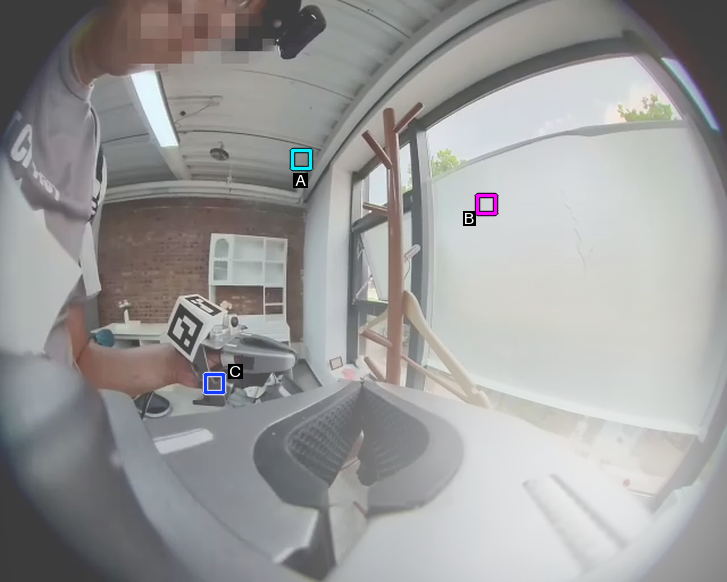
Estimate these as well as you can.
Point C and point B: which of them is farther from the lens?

Point B

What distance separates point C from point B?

Around 1.22 meters

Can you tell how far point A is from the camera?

Around 1.88 meters

